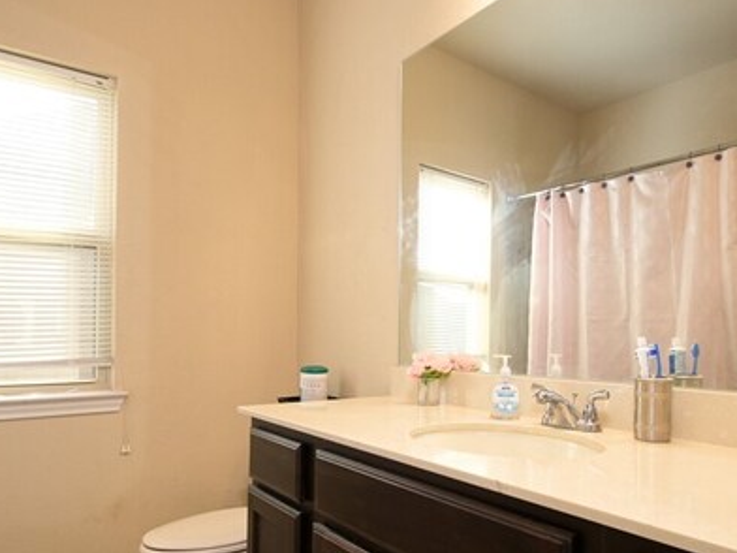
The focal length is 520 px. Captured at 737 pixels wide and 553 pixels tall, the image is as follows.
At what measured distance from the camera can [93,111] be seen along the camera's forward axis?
2.26 m

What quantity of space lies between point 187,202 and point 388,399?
1238 millimetres

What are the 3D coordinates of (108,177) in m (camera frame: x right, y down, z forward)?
(-1.01, -0.38, 2.25)

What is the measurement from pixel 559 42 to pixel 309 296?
4.95 feet

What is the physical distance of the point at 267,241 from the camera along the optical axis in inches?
100

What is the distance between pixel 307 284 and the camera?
2.53m

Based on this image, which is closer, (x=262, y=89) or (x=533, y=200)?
(x=533, y=200)

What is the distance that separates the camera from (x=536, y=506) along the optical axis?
28.4 inches

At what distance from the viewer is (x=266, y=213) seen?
255 centimetres

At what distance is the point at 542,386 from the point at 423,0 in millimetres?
1400

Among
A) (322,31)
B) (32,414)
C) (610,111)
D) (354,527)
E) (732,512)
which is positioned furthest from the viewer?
(322,31)

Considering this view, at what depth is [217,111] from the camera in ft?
8.13

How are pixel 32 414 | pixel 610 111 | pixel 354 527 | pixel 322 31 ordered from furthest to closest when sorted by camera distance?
pixel 322 31, pixel 32 414, pixel 610 111, pixel 354 527

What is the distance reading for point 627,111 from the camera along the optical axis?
1303mm

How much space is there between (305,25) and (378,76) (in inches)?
30.4

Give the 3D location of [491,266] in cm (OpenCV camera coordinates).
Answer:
(40, -3, 164)

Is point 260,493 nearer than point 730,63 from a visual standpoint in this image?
No

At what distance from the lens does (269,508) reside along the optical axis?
4.58 ft

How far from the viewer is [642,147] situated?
4.14 ft

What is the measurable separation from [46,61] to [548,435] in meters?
2.21

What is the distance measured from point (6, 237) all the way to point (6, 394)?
56 cm

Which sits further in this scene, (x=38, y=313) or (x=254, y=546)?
(x=38, y=313)

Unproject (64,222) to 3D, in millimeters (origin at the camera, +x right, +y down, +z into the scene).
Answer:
(-1132, -189, 2161)
